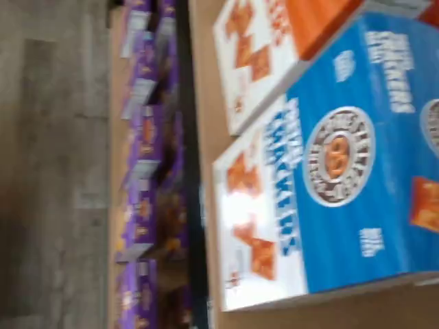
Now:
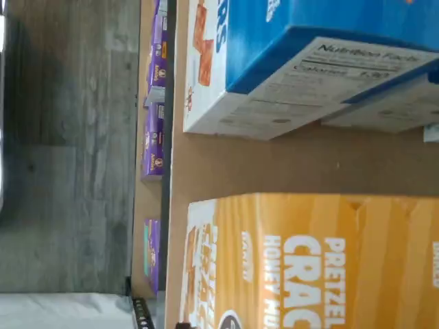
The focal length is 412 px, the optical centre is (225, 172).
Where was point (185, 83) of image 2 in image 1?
[222, 266]
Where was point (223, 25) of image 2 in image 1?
[292, 237]
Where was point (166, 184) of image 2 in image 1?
out of view
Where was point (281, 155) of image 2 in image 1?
[310, 321]
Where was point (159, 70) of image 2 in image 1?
[138, 228]
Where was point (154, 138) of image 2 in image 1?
[138, 298]
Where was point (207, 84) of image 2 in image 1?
[270, 278]
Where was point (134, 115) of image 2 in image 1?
[103, 271]
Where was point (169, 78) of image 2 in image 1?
[195, 256]
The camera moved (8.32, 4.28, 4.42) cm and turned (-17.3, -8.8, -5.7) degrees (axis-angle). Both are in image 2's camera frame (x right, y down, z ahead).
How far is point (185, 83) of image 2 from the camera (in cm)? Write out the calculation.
Match in image 1: (222, 266)
Lens distortion: small
Without the rotation = (222, 266) rotated by (17.3, 8.8, 5.7) degrees = (282, 143)
Parallax in x = 282 − 185 = 97 px
Pixels from centre = 282 − 225 = 57 px
Depth = (focal length × move right − pixels from centre × move ahead) ÷ parallax = (412 × 8.32 − 57 × 4.42) ÷ 97 = (3427.84 − 251.94) ÷ 97 = 3175.9 ÷ 97 = 32.7 cm
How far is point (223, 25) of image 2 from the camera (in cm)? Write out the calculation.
Match in image 1: (292, 237)
Lens distortion: small
Without the rotation = (292, 237) rotated by (17.3, 8.8, 5.7) degrees = (358, 122)
Parallax in x = 358 − 223 = 135 px
Pixels from centre = 358 − 225 = 133 px
Depth = (focal length × move right − pixels from centre × move ahead) ÷ parallax = (412 × 8.32 − 133 × 4.42) ÷ 135 = (3427.84 − 587.86) ÷ 135 = 2839.98 ÷ 135 = 21.0 cm
